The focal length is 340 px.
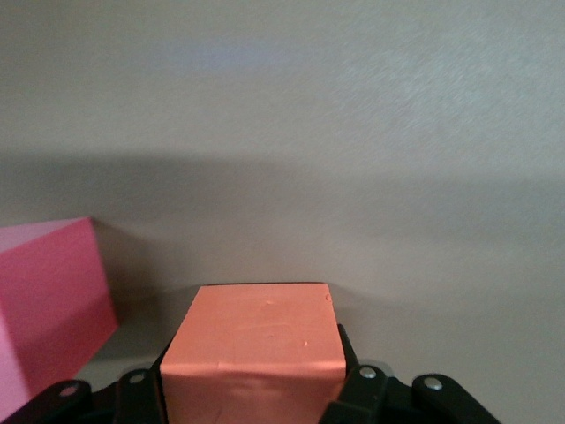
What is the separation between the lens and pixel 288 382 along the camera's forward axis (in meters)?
0.107

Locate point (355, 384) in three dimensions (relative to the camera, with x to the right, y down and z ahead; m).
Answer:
(0.022, 0.053, 0.105)

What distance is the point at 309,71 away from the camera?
0.147 meters

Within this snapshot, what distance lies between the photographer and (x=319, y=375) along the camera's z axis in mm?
107

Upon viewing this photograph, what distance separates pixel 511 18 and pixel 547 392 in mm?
189

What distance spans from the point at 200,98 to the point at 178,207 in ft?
0.166

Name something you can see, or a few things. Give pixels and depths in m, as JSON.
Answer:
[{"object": "orange block", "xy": [254, 349], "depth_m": 0.114}]

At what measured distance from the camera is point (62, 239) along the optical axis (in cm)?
13.9

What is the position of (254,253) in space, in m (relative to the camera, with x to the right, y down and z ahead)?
(-0.014, 0.020, 0.166)

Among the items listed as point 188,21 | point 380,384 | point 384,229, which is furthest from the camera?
point 384,229

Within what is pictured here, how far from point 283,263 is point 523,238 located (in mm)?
116

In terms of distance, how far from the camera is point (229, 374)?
107 mm

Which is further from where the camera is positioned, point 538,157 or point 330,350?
point 538,157

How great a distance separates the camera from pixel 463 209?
16.0cm

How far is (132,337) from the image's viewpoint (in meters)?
0.178

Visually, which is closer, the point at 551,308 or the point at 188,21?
the point at 188,21

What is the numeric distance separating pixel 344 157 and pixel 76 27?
12.8 cm

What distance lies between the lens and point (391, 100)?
149mm
